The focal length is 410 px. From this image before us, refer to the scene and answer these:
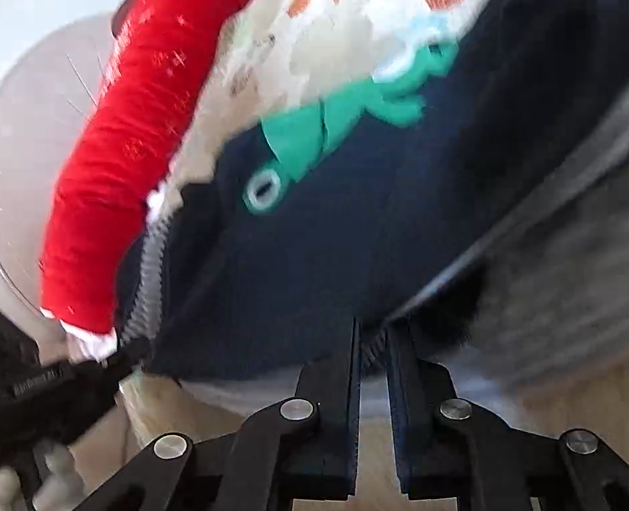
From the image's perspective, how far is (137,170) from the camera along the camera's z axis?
643 millimetres

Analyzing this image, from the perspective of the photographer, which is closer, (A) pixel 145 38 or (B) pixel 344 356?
(B) pixel 344 356

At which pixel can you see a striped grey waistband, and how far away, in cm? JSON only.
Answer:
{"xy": [627, 243], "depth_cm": 8.1}

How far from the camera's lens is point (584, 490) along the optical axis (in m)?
0.047

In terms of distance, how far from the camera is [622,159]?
0.079 meters

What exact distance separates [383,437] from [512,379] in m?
0.063

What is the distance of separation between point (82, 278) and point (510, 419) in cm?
64.1

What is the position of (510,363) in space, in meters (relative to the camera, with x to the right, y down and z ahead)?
(0.056, 0.033, 0.107)

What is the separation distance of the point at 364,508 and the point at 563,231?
5.41 inches

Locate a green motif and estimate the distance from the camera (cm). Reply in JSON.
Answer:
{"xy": [348, 117], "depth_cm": 20.0}

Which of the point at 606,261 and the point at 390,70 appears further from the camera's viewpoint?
the point at 390,70

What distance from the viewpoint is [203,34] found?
67.8 centimetres

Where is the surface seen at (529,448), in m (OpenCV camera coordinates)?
(0.039, 0.038, 0.063)

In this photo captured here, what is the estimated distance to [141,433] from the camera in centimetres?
40.0

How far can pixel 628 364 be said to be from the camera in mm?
83

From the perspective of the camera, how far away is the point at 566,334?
93 millimetres

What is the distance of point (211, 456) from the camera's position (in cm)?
7.0

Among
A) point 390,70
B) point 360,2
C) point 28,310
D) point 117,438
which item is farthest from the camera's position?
point 28,310

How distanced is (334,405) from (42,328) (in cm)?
166.0
